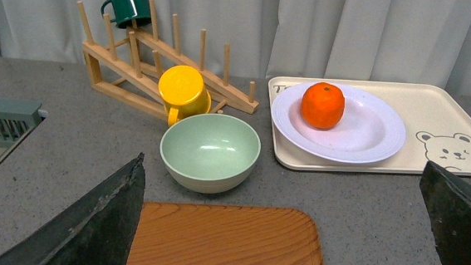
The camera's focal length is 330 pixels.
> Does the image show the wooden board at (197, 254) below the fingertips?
yes
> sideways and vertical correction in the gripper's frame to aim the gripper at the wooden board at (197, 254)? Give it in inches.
2.7 in to the left and 10.3 in down
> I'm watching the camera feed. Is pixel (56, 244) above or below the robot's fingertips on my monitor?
below
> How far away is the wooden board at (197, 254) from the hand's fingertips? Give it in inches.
12.5 in
